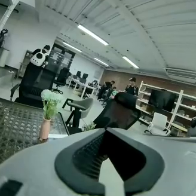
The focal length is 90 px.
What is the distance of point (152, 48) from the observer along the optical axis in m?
2.340

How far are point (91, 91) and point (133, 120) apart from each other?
3.538m

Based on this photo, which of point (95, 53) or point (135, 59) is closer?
point (135, 59)

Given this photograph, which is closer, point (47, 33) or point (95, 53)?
point (47, 33)

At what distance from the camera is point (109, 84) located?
184.00 inches

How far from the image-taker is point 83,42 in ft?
14.369

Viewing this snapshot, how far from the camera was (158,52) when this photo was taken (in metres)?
2.578

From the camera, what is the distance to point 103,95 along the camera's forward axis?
4.837 m

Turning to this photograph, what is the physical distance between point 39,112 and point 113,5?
2273 millimetres

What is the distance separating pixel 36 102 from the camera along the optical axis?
128.8 centimetres

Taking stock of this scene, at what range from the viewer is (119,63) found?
16.379 feet

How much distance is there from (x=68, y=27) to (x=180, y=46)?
4387mm

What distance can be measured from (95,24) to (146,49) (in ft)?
6.903

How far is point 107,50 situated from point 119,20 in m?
2.386

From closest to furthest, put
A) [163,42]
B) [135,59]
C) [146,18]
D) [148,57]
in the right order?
1. [146,18]
2. [163,42]
3. [148,57]
4. [135,59]

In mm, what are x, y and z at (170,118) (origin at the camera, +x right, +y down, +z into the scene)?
(2978, 927, 3156)

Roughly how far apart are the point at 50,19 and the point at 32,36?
1117mm

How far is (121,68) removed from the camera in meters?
5.108

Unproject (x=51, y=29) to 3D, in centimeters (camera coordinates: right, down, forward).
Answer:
(-233.9, -322.3, 336.1)

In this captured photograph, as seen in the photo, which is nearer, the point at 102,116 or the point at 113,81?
the point at 102,116

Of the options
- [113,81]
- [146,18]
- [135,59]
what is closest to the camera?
[146,18]

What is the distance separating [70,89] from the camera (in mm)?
5212

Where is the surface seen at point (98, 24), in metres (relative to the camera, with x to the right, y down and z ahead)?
(0.003, -2.441, 2.438)
